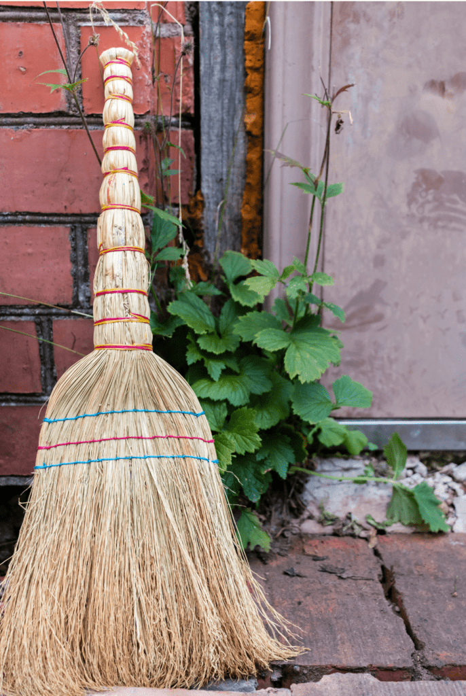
What's the z-distance of the green leaf at (x=224, y=389) from the camera? Roughly is fine. Tell me briefly.
Answer: Close to 511 millimeters.
Tell me the distance from the viewpoint to the broom stitching at (x=132, y=457). Roughly is fine. Tell me briefly.
Answer: Maybe 454 millimeters.
The pink thread wrapping at (x=128, y=438) — depth? Roughly is fine. Tell me briefly.
Answer: 457 millimeters from the camera.
Checking: how far is the broom handle at (x=121, y=221) from my camera right now? Roughly is fine. Tell me briefly.
Answer: 485 millimeters or so.
Tell which is farther away: the spot at (x=259, y=168) or the spot at (x=22, y=103). Tell me briefly.
Answer: The farther one is the spot at (x=259, y=168).
Camera-to-spot at (x=296, y=574) range? Roughly is fine. Tell me briefly.
Answer: I'd estimate 515 millimeters.
Measure how far the broom stitching at (x=132, y=457) and the broom handle at (x=121, y=221) are from each other. Roughly is fine. Tell me briefly.
Answer: I'd say 193 millimeters.
